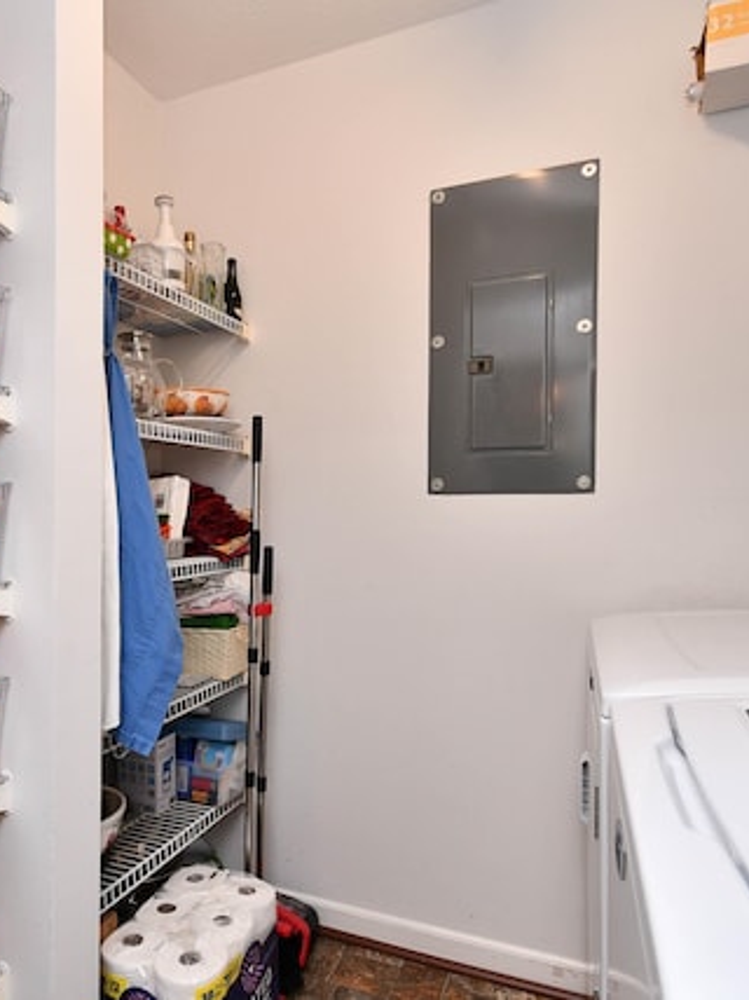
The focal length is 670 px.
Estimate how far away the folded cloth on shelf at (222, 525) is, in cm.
201.2
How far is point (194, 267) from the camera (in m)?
1.95
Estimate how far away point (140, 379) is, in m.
1.83
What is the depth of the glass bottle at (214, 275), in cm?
210.9
